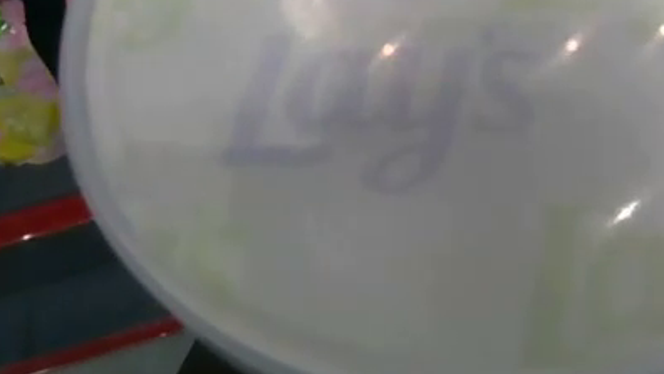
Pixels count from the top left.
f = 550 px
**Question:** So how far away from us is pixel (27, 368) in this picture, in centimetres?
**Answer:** Around 98.5 centimetres.

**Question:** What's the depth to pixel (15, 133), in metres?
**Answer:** It's 0.653 metres away.

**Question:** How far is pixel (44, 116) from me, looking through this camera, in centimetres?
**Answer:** Maybe 64.6 centimetres.

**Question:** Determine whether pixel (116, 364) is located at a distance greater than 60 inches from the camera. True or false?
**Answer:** false

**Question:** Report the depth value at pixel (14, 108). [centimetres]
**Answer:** I'd estimate 62.8 centimetres.

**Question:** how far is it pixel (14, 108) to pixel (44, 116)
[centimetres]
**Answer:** Looks like 3.0 centimetres.

